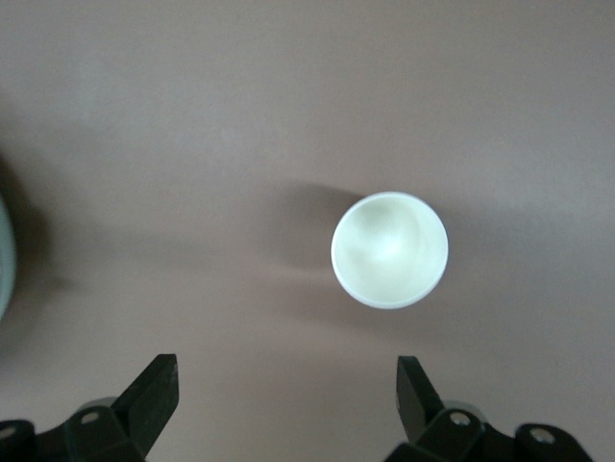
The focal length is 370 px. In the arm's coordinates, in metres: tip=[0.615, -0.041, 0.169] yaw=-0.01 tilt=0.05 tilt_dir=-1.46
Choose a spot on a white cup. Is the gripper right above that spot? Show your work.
White cup: at (389, 245)
Going straight down, the gripper lands at: (298, 277)
Offset right in the picture ~ 0.081 m
Offset up in the picture ~ 0.029 m
Picture right, in the arm's axes = (cos(yaw), sin(yaw)) = (cos(-0.01), sin(-0.01)) = (1.000, -0.010)
Picture up, in the arm's axes = (-sin(yaw), cos(yaw)) = (0.010, 1.000)
Move = offset right * picture right + offset up * picture up = 0.081 * (1.000, -0.010) + 0.029 * (0.010, 1.000) = (0.081, 0.028) m
Target = tip + move = (0.615, -0.041) + (0.081, 0.028) = (0.696, -0.013) m
Distance to move = sqrt(0.081**2 + 0.028**2) = 0.086 m
Lined up (within 0.02 m)? 0.086 >= 0.02, so no
